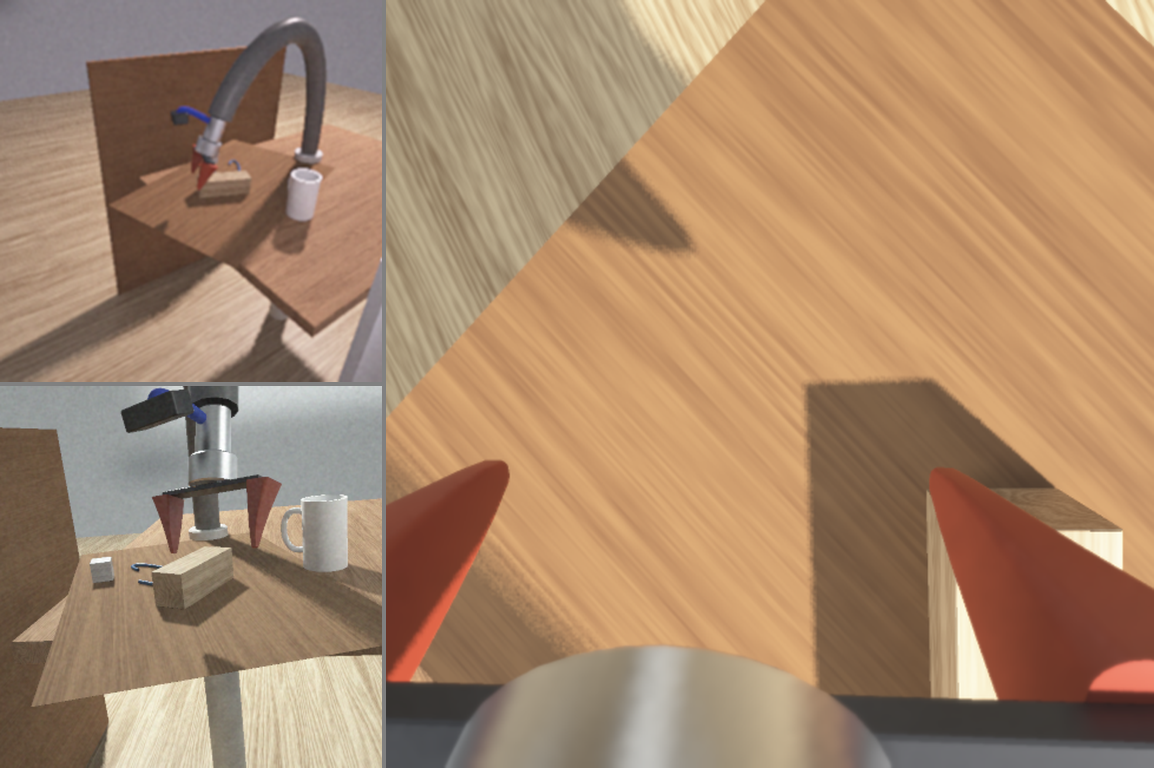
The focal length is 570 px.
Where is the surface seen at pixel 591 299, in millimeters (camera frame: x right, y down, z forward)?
(-75, -35, 233)

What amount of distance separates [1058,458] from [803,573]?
0.354ft

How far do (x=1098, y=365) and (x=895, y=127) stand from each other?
4.59 inches

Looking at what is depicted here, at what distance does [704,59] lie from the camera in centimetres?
96.2

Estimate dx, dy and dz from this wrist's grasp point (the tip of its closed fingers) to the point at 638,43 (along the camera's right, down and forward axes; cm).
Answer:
(-21.5, -61.3, 82.9)

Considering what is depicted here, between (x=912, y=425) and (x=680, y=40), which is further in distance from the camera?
(x=680, y=40)

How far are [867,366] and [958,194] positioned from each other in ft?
0.24

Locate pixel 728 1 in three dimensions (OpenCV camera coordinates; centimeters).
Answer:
(-7.1, -64.3, 95.1)

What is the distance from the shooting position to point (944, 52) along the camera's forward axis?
0.21m

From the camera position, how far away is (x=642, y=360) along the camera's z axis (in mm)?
233

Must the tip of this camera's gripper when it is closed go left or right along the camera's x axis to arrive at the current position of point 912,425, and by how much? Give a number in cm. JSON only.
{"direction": "right", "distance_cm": 6.9}

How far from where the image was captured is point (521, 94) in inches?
39.19

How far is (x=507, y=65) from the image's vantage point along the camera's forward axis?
0.99 metres

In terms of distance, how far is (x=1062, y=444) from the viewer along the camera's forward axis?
22.0cm

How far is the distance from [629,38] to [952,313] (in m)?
0.99

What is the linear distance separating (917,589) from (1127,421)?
0.10m

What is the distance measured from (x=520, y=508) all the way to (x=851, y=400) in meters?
0.15

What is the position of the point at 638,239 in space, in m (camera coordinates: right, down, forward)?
(-0.054, -0.059, 0.229)

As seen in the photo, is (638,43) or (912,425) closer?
(912,425)

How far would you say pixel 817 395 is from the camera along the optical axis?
22.7 cm

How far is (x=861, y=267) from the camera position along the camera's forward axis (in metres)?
0.22

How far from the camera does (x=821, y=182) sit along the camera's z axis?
0.22 metres

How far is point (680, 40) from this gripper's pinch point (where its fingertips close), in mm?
1033
